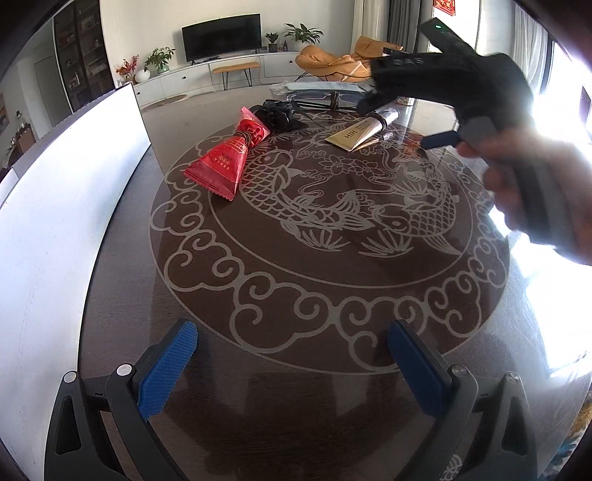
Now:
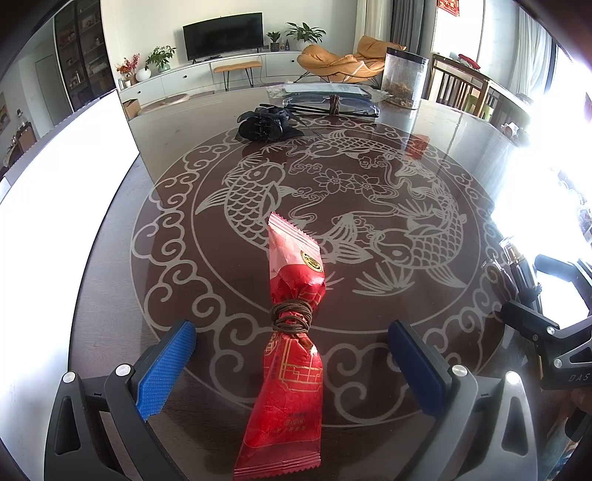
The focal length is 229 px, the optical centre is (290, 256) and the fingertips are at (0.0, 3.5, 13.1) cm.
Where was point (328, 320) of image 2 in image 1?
[338, 276]
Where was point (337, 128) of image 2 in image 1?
[338, 121]
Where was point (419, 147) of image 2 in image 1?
[414, 138]
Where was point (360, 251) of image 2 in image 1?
[363, 221]
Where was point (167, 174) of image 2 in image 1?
[181, 160]
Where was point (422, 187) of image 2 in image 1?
[417, 171]
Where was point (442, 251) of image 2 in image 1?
[437, 223]
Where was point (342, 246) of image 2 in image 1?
[347, 216]
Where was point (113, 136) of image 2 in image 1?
[128, 125]
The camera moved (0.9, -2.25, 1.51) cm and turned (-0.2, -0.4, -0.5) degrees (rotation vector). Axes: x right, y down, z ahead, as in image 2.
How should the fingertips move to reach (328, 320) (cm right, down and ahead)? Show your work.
Match in image 1: (338, 276)
Lens distortion: small
Corrected for the turn = (338, 276) rotated by (0.2, 0.4, 0.5) degrees = (339, 276)
Parallax in y = 276 - 320 = -44 px
Pixels from centre = 276 - 256 = 20 px
Depth = (focal length · move down - pixels from centre · move ahead) / parallax = (229 · (-2.25) - 20 · 1.51) / (-44) = (-515.25 - 30.2) / (-44) = -545.45 / (-44) = 12.4 cm
Right of the camera = (x - centre x) · depth / focal length = (328 - 290) · 12.4 / 229 = 2.1 cm
Down from the camera = (y - centre y) · depth / focal length = (320 - 256) · 12.4 / 229 = 3.5 cm
From the fingertips = (right, down, depth) - fingertips = (2.1, 3.5, 12.4) - (0.0, 3.5, 13.1) = (2.1, 0.0, -0.7) cm
Between the fingers? maybe
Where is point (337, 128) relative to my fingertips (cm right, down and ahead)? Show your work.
Match in image 1: (338, 121)
Lens distortion: too large to triangulate
Depth by eye ≈ 24.3 cm
Right of the camera ≈ 5.7 cm
Down from the camera ≈ -15.6 cm
From the fingertips = (right, down, depth) - fingertips = (5.7, -15.6, 24.3) - (0.0, 3.5, 13.1) = (5.7, -19.1, 11.2) cm
Between the fingers? no
